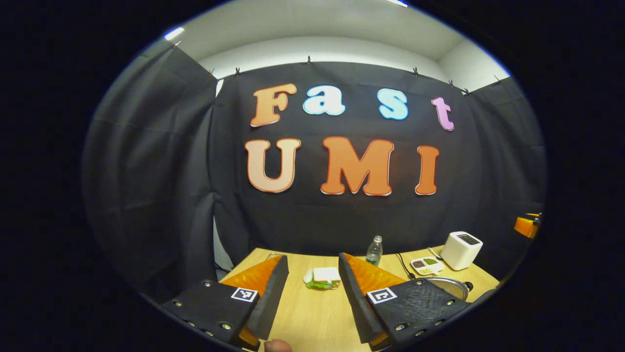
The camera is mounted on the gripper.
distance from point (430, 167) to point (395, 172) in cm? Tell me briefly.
Straight line: 22.5 centimeters.
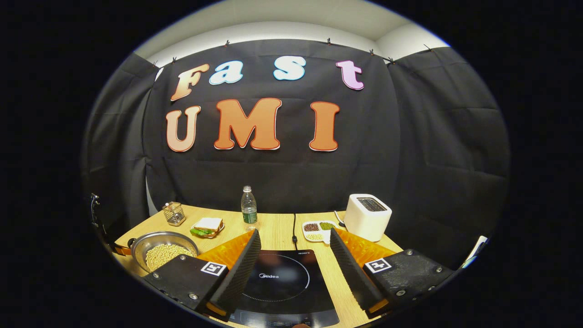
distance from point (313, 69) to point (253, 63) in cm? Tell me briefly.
Straight line: 36.7 centimeters.
